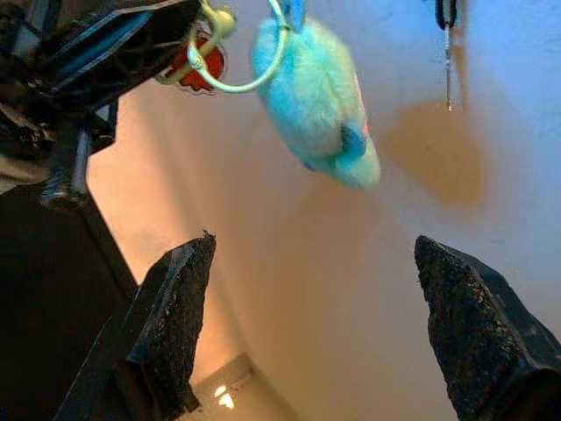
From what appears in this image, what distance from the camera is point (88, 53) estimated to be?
0.109m

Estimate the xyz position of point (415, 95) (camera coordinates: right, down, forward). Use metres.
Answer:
(0.085, -0.070, 0.223)

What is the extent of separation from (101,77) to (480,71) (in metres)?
0.182

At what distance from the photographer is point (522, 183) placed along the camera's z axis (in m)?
0.186

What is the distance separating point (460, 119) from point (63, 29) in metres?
0.196

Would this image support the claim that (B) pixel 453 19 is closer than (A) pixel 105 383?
No

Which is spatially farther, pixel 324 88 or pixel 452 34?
pixel 452 34

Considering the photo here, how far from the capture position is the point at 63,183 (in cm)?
10.9

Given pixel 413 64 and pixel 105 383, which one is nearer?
pixel 105 383

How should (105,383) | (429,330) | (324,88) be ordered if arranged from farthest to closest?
(324,88) → (429,330) → (105,383)

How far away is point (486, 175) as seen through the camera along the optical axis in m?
0.201

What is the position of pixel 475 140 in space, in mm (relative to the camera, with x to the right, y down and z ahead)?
(111, -37, 200)

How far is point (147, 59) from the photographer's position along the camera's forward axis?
0.114 metres

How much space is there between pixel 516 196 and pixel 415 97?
0.083m

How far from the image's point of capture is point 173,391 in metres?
0.075

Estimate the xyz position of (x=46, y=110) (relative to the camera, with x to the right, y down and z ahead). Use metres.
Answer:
(-0.081, -0.033, 0.121)

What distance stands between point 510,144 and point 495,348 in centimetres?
15.1

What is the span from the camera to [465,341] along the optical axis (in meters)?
0.081

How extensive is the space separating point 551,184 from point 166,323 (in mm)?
192

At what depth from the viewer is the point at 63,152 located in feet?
0.391

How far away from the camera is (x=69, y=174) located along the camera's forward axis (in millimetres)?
112

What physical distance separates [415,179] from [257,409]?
2.712 feet

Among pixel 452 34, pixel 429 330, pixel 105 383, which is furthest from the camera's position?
pixel 452 34
